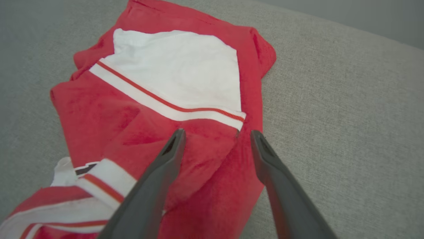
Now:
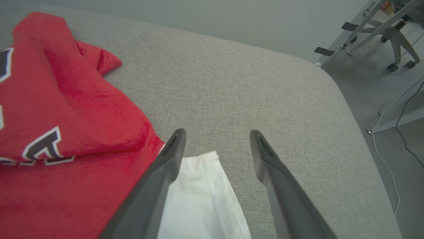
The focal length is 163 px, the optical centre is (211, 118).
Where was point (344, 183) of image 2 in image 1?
out of view
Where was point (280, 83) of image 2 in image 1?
out of view
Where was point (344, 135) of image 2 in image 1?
out of view
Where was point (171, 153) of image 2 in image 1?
on the gripper
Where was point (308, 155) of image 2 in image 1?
out of view
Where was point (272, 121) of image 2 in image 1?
out of view
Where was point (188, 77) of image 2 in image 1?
[373, 102]
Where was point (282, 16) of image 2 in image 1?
out of view
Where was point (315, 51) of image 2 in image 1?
out of view
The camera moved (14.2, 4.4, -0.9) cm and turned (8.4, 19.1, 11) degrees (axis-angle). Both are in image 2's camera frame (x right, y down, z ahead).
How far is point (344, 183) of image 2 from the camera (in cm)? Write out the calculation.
Match in image 1: out of view, so can't triangulate
Depth by eye ≈ 20.8 cm
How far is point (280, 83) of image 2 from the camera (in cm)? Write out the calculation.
Match in image 1: out of view, so can't triangulate
Depth by eye ≈ 28.0 cm
